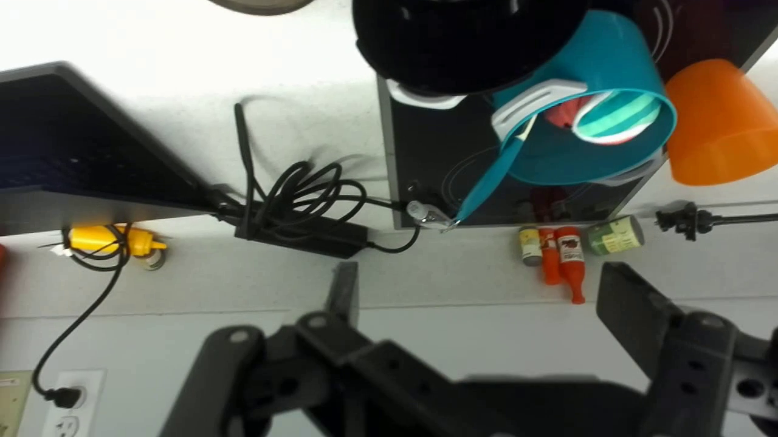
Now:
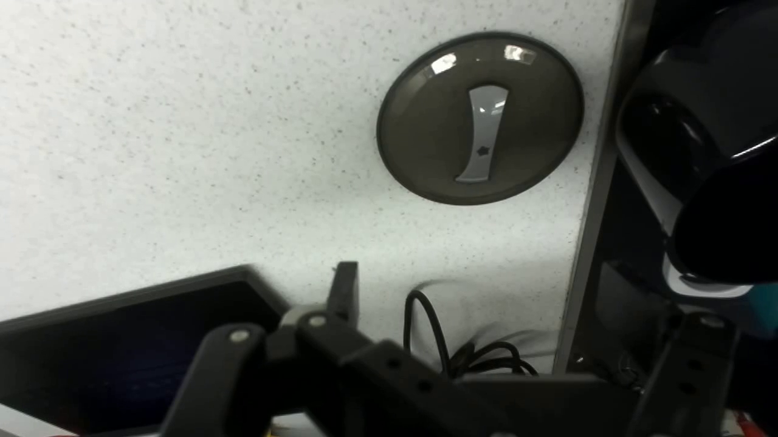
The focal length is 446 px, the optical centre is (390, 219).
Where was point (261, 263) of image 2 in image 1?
[74, 59]
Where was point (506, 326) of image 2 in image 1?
[337, 149]
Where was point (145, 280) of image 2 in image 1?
out of view
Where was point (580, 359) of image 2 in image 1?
[410, 187]
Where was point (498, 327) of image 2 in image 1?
[330, 149]
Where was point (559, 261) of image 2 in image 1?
[365, 86]
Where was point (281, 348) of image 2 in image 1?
on the gripper
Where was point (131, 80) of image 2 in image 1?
out of view
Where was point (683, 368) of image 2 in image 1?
on the gripper
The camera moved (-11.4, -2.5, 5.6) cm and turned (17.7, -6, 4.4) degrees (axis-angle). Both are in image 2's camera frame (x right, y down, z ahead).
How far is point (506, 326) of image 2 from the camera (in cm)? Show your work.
Match in image 1: (337, 149)
Lens distortion: small
With the camera's turn undone = (337, 149) rotated by (-17.7, 6, -4.4) degrees = (384, 290)
Parallax in x = 384 - 506 = -122 px
Pixels from centre = 384 - 390 = -6 px
Depth = (focal length · move right - pixels from centre · move ahead) / parallax = (446 · (-11.4) - (-6) · 5.6) / (-122) = (-5084.4 - (-33.6)) / (-122) = -5050.8 / (-122) = 41.4 cm
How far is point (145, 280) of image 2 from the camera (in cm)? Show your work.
Match in image 1: out of view, so can't triangulate
Depth ≈ 35.2 cm
